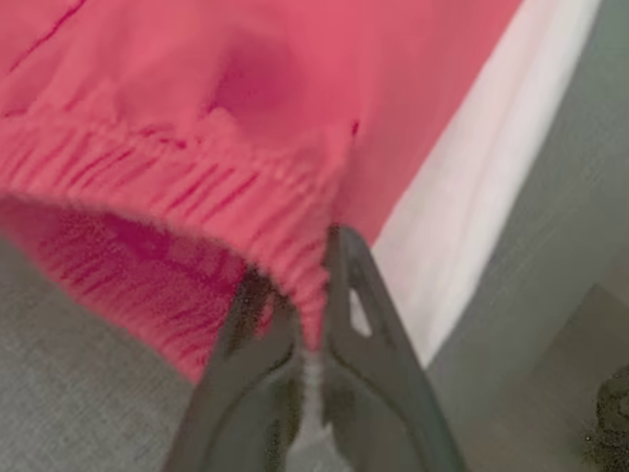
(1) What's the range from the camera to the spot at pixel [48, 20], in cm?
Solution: About 19.1 centimeters.
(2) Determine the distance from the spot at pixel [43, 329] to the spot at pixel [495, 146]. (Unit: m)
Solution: It comes to 0.120 meters.
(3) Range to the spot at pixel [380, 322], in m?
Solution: I'd estimate 0.085 meters.
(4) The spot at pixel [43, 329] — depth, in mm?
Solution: About 177 millimeters.
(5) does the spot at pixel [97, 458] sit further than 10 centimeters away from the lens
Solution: yes
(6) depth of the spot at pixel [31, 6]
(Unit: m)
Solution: Close to 0.193 meters.
